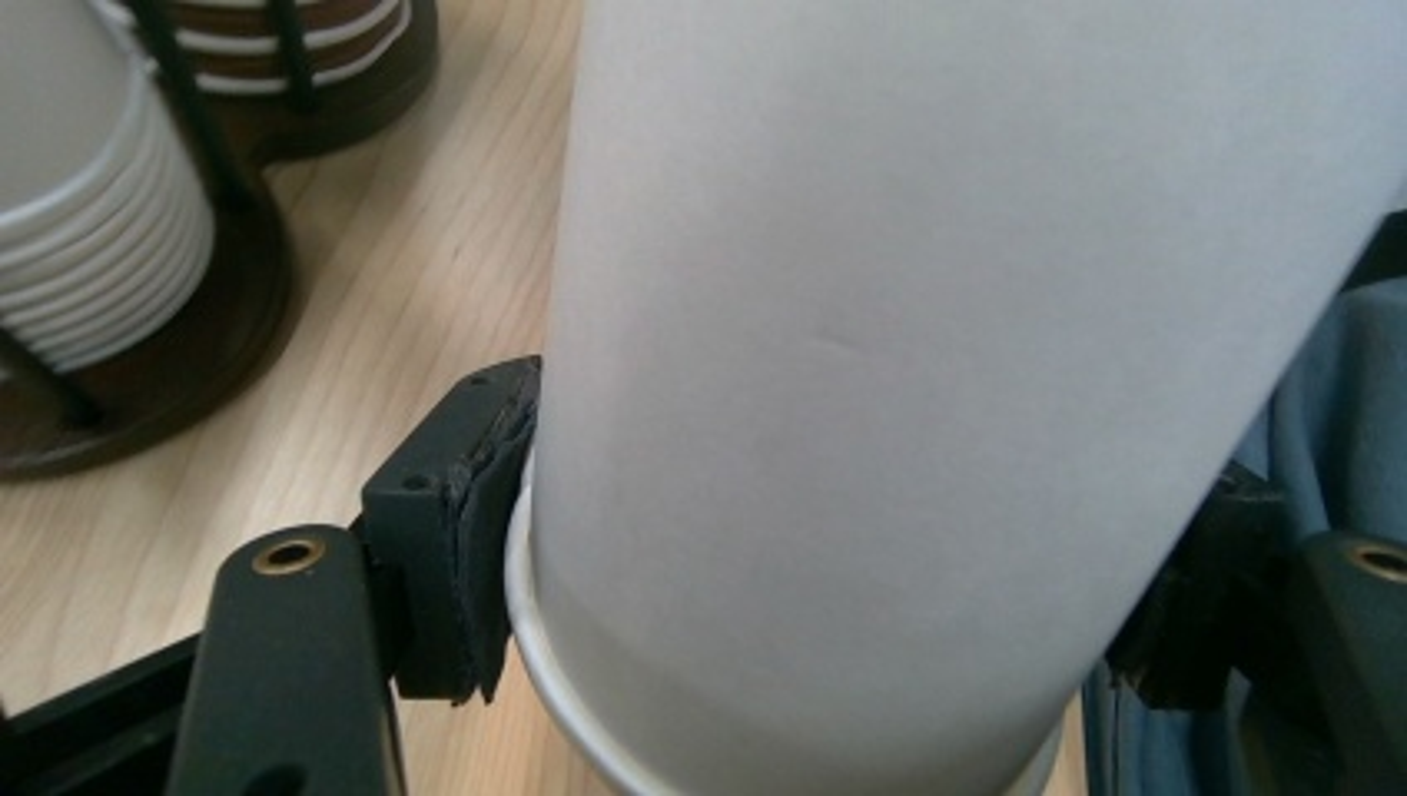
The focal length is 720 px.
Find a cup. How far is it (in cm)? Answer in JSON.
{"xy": [930, 363], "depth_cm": 4.8}
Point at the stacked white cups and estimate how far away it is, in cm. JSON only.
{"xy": [91, 200], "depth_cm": 13.3}
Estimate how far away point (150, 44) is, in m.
0.14
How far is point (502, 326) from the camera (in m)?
0.20
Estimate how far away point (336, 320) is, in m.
0.19
